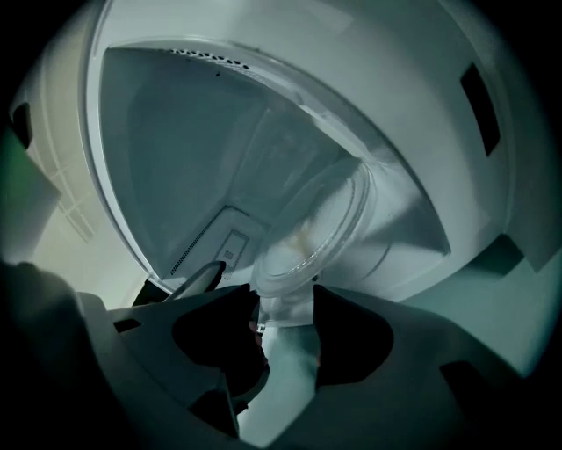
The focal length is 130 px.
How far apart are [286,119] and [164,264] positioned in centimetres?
34.5

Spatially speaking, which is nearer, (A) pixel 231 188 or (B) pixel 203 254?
(B) pixel 203 254

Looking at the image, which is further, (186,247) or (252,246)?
(252,246)

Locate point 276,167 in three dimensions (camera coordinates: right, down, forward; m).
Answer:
(-0.011, -0.123, 0.291)

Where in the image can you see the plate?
(315, 231)

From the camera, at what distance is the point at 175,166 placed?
14.3 centimetres

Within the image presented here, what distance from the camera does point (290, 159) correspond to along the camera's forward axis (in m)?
0.275

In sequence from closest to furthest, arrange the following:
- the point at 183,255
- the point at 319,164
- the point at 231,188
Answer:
1. the point at 183,255
2. the point at 319,164
3. the point at 231,188

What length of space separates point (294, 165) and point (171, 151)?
0.761 ft

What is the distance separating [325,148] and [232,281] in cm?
34.4

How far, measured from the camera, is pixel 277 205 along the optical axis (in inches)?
14.10

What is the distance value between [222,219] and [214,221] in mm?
26

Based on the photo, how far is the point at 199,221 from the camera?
26.7 cm

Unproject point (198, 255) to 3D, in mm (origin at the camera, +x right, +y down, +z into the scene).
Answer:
(-172, 71, 243)

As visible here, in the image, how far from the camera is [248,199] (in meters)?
0.359

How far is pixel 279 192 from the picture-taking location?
334 mm

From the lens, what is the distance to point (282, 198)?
1.125 ft

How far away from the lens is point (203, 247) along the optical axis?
10.28 inches
